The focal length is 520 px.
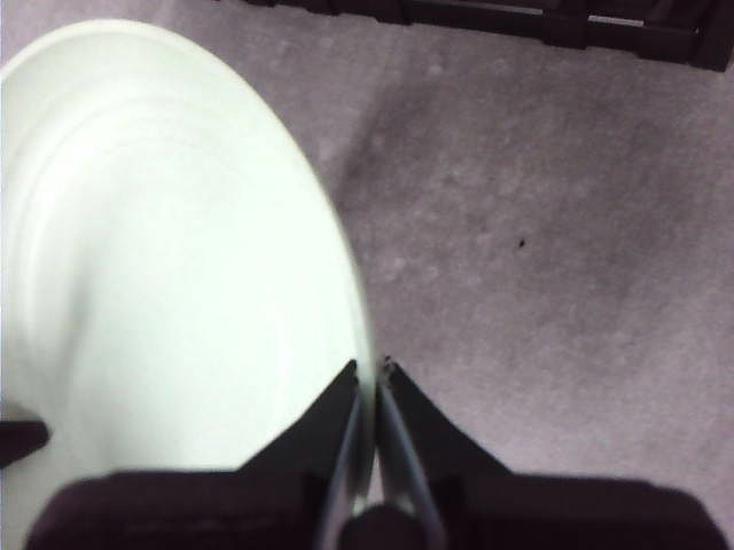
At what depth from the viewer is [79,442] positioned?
0.20 metres

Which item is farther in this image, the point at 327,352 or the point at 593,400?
the point at 593,400

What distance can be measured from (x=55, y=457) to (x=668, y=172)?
307 mm

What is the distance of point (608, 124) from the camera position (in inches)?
10.89

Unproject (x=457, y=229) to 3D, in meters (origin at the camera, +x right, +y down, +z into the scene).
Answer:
(0.048, -0.026, 0.309)

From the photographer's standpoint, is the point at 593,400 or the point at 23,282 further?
the point at 593,400

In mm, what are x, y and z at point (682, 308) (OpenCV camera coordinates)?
(151, 18, 256)

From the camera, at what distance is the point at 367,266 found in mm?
333

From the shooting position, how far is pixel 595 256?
275mm

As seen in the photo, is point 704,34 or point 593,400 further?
point 593,400

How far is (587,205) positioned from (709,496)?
0.15 m

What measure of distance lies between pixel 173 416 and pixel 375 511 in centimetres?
13.4

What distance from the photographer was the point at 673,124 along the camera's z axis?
263mm

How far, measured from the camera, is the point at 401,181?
0.33 metres

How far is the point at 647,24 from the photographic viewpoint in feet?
0.82

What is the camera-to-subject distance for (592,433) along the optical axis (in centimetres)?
27.0
